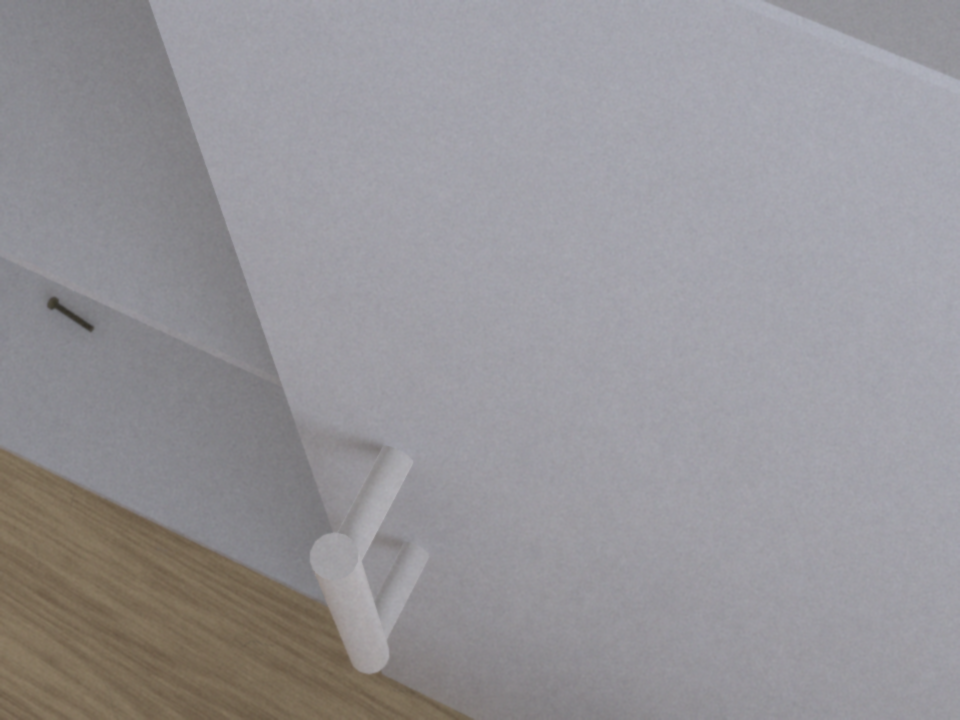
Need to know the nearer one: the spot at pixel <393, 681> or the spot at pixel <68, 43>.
The spot at pixel <68, 43>
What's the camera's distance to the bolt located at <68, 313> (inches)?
31.2 inches
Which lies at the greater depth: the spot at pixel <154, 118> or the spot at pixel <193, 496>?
The spot at pixel <193, 496>
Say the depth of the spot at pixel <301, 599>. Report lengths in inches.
29.9 inches
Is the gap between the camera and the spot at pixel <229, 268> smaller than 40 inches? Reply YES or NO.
YES
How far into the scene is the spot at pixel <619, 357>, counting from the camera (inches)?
12.5 inches
